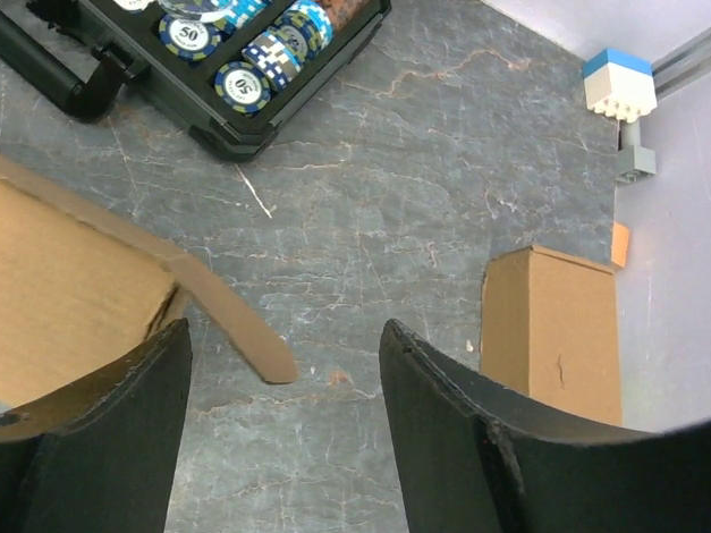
From the image, the width of the poker chip near (x=240, y=84) is estimated at 39 mm.
In the real scene, the poker chip near (x=240, y=84) and the cardboard near (x=548, y=340) are separated by 302 mm, point to point.
Judging by eye, the poker chip near (x=240, y=84) is 347 mm from the camera.
